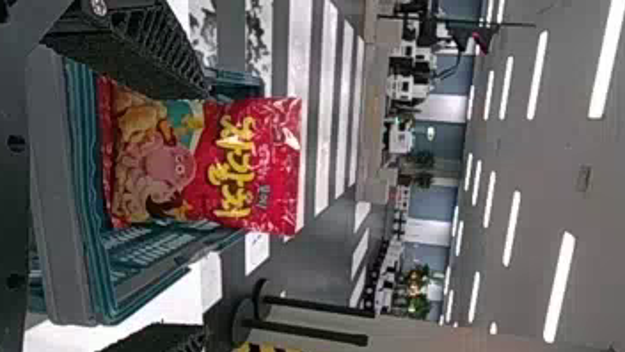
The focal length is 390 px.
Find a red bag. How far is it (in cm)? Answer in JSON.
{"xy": [201, 155], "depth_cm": 44.3}
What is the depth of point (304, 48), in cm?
331.1
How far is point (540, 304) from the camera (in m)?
4.56
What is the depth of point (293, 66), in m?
3.14
